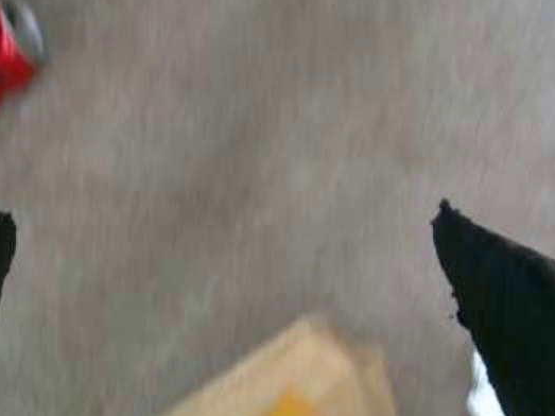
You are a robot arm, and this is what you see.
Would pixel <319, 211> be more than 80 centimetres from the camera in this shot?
no
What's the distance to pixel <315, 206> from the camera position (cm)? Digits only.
38.5
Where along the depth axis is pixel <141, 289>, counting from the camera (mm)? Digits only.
393
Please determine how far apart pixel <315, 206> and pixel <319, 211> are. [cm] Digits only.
0.4
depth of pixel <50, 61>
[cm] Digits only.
43.7
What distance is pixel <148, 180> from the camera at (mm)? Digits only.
405
